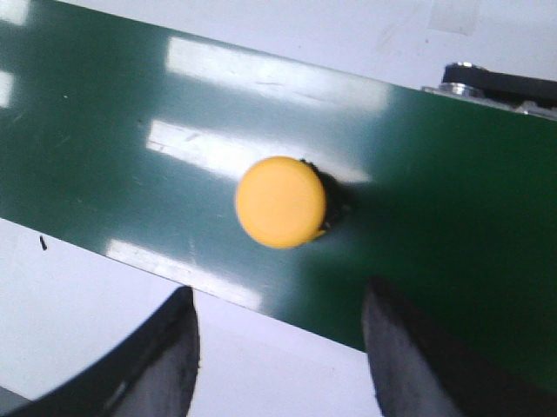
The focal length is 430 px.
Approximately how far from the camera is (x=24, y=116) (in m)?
0.285

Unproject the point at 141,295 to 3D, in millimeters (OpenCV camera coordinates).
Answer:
(-108, 79, 347)

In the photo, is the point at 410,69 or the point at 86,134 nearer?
the point at 86,134

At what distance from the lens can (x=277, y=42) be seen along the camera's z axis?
32.3 cm

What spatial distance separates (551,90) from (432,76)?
82 mm

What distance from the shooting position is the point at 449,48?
30.0cm

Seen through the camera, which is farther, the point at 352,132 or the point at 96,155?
the point at 96,155

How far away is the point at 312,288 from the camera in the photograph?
24.9cm

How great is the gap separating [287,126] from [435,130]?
0.082 metres

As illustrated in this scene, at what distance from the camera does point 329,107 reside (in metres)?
0.246

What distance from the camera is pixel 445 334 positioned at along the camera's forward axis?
85mm

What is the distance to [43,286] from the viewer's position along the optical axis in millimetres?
364

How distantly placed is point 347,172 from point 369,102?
4.1 cm

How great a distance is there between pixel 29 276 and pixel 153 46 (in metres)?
0.232

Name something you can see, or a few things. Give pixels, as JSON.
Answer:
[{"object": "yellow cap", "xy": [280, 202]}]

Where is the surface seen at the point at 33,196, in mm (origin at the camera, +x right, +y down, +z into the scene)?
(-159, -1, 283)

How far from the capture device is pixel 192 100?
26.2 centimetres

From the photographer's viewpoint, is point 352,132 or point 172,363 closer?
point 172,363
